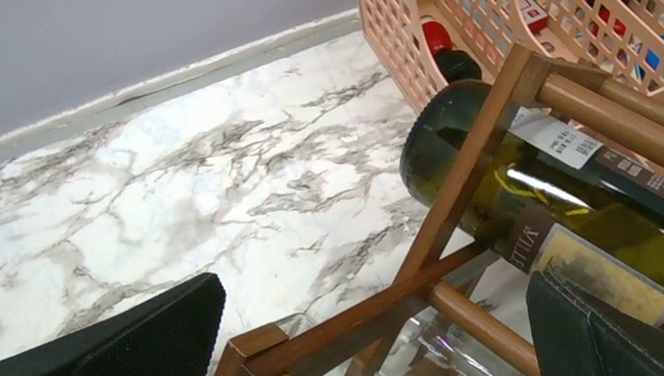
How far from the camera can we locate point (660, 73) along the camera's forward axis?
0.40 meters

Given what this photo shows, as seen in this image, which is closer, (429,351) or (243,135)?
(429,351)

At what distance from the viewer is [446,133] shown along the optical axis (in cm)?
26.0

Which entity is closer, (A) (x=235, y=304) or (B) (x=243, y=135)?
(A) (x=235, y=304)

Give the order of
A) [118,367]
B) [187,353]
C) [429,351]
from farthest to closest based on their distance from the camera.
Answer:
1. [429,351]
2. [187,353]
3. [118,367]

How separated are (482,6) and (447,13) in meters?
0.07

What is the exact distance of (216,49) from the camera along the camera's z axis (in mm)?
589

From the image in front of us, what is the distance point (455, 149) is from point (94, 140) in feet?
1.38

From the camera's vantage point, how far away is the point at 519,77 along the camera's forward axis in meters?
0.21

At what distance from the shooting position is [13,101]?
0.57 meters

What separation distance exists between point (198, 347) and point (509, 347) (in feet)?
0.47

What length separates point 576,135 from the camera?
23.8 cm

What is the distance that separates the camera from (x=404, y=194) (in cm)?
45.9

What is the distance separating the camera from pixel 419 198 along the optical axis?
29.0 cm

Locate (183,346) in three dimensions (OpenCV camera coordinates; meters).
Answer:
(-0.032, 0.035, 0.124)

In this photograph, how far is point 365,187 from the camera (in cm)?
47.0

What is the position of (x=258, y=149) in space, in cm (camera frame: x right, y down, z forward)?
(-6.6, -3.5, 51.5)

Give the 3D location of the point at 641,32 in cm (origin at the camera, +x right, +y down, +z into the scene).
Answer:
(23.8, -12.1, 39.8)

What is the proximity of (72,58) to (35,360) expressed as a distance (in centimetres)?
51.8

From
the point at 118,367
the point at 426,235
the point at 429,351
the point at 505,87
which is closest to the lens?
the point at 118,367

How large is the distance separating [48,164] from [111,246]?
0.13 m

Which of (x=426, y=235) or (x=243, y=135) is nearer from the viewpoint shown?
(x=426, y=235)

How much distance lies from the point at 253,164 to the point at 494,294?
0.796 feet
